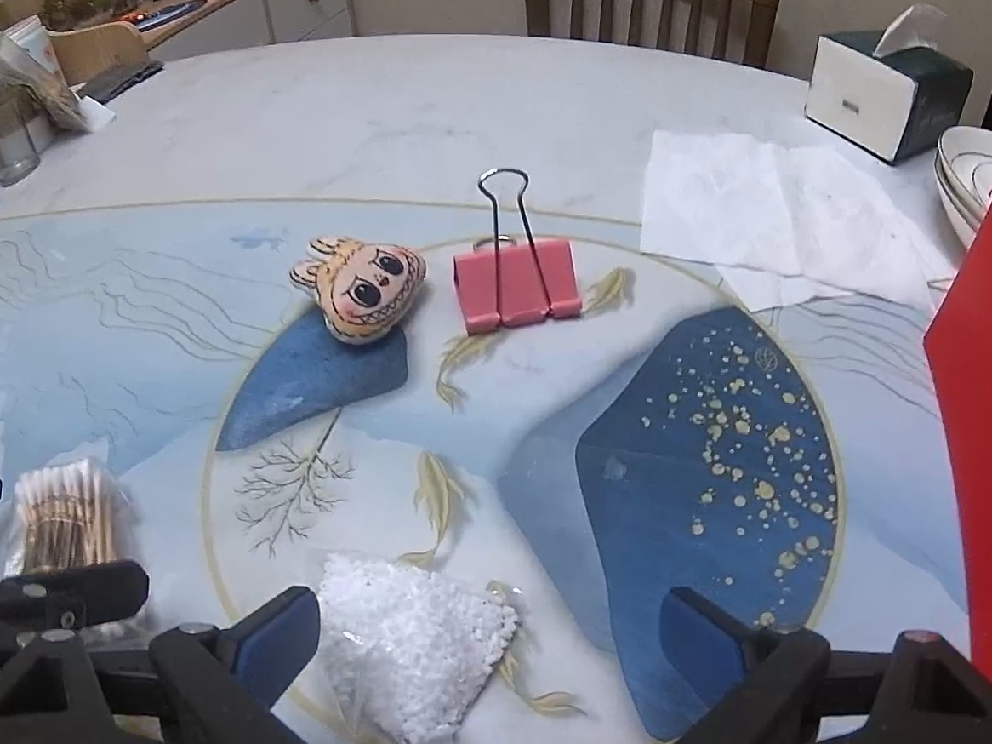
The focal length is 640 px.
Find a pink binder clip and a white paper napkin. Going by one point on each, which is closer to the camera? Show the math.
Pink binder clip: pixel (508, 283), depth ≈ 26.6 cm
White paper napkin: pixel (801, 226), depth ≈ 30.9 cm
Depths: 26.6 < 30.9
Closer to the camera: pink binder clip
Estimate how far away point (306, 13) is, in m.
0.90
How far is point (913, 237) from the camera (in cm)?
31.1
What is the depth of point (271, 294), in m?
0.30
